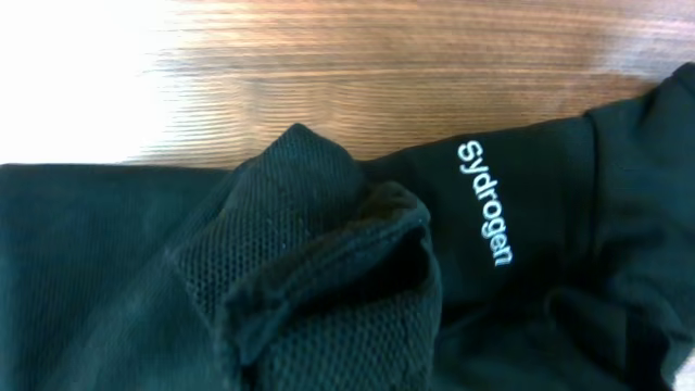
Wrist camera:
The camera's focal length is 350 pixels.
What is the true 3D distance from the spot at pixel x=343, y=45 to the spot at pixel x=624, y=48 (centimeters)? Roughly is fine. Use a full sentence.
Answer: The distance from the spot at pixel x=343, y=45 to the spot at pixel x=624, y=48 is 16 cm.
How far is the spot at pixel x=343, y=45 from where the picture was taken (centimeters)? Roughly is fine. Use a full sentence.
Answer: The camera sees the spot at pixel x=343, y=45 at a depth of 16 cm.
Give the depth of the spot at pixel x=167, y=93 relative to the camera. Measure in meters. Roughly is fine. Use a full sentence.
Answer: Measured from the camera, the spot at pixel x=167, y=93 is 0.15 m away.
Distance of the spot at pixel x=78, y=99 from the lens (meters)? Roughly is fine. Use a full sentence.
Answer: The estimated depth of the spot at pixel x=78, y=99 from the camera is 0.15 m.
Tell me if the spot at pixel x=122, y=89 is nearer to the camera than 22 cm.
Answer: Yes.
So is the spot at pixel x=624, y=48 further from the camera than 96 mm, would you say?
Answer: Yes.
